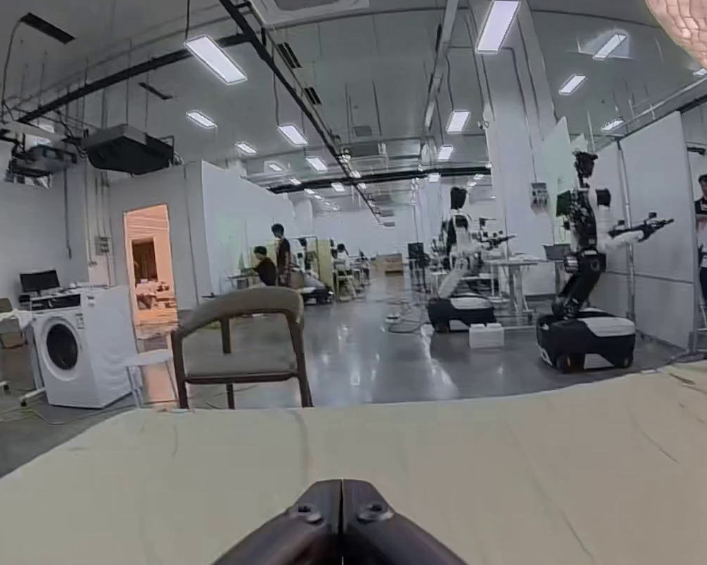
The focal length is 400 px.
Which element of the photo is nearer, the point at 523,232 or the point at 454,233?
the point at 454,233

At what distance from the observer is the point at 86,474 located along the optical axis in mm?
664

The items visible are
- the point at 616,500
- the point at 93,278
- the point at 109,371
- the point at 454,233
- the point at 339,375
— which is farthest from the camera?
the point at 93,278

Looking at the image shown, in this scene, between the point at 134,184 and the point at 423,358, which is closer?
the point at 423,358

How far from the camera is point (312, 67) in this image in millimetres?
6963

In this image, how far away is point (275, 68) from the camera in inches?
191.57

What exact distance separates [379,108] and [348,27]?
2308 millimetres

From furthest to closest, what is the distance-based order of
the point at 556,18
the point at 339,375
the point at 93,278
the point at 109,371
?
the point at 93,278
the point at 556,18
the point at 339,375
the point at 109,371

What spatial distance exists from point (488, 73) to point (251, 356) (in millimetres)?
6074

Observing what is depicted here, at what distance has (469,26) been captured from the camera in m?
5.883

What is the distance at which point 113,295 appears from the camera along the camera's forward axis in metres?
2.640

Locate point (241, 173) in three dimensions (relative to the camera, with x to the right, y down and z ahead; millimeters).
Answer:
(-2444, -2432, 8420)

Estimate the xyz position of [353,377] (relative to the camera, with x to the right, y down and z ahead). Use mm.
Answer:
(-1, 735, 3040)

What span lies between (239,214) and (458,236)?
16.615 feet

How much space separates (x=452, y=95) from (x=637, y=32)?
13.132 feet

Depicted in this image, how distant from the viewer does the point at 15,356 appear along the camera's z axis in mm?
4464

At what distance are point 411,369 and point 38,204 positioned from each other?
24.738 ft

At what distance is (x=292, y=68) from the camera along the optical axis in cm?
701.8

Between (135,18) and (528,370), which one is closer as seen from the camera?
(528,370)

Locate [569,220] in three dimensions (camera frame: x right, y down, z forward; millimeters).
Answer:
(1572, -468, 2646)

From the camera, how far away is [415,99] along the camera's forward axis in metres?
8.016

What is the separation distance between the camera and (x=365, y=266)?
7.585 meters

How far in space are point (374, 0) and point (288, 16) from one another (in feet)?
10.205
